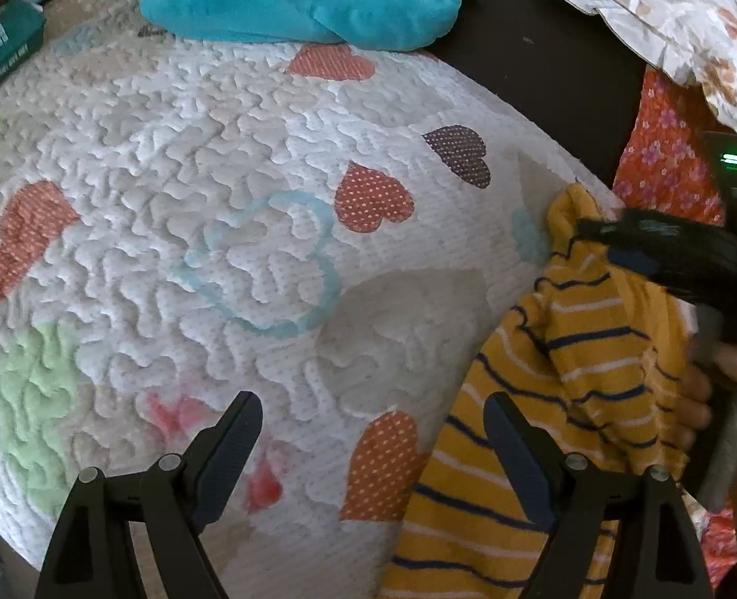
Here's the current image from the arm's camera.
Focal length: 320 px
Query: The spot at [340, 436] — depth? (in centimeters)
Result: 14.9 centimeters
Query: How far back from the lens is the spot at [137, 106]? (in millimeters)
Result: 176 millimeters
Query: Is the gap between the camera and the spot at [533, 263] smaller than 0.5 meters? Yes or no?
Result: Yes
